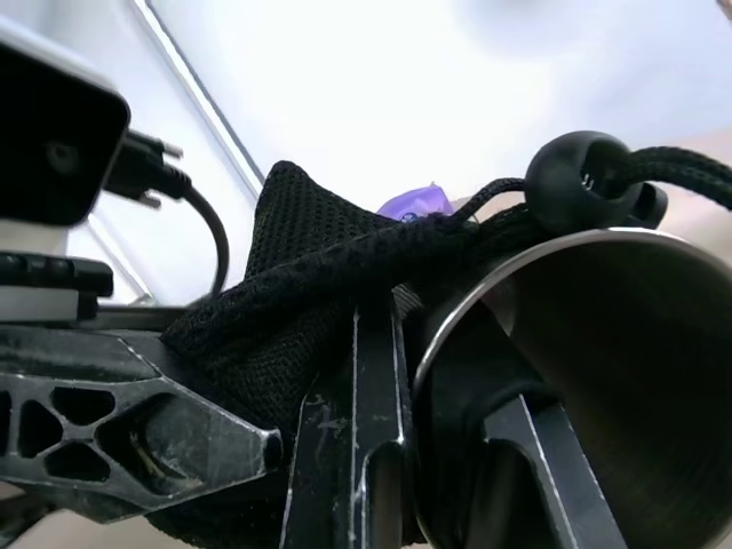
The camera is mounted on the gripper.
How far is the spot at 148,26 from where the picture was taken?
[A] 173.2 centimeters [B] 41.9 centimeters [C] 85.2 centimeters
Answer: [C] 85.2 centimeters
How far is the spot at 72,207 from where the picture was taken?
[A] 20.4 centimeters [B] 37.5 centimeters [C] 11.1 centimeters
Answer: [C] 11.1 centimeters
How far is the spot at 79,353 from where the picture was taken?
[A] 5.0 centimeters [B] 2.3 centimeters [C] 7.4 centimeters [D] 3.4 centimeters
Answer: [C] 7.4 centimeters
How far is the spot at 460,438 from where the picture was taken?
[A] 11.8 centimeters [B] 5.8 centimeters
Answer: [B] 5.8 centimeters
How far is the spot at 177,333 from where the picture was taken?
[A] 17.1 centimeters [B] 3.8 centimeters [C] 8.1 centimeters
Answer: [C] 8.1 centimeters
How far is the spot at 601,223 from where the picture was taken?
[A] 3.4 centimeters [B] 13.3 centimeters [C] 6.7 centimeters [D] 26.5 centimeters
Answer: [C] 6.7 centimeters
